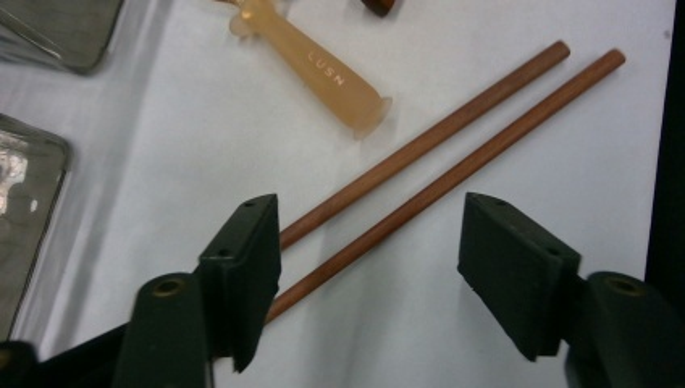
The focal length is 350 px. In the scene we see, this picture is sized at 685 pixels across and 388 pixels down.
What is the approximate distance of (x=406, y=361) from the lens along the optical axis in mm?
128

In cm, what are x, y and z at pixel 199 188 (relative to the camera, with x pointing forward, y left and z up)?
(14.8, 6.0, 0.3)

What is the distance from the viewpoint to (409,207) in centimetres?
13.7

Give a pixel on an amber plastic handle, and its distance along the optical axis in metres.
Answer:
(323,73), 0.139 metres

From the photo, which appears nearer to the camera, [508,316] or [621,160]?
[508,316]

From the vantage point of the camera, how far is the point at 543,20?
14.8cm

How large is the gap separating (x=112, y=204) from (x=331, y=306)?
10.4 centimetres

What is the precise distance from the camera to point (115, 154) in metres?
0.154

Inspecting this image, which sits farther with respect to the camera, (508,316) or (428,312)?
(428,312)

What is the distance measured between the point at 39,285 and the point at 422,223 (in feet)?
0.526

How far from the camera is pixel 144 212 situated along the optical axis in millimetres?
148

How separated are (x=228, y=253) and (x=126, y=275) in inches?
4.00

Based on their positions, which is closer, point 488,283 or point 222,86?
point 488,283

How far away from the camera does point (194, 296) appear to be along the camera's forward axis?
0.063 metres

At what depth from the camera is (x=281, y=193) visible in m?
0.145

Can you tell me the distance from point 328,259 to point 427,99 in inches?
3.04

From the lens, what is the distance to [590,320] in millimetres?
62

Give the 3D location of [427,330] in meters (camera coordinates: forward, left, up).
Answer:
(0.130, -0.031, -0.050)
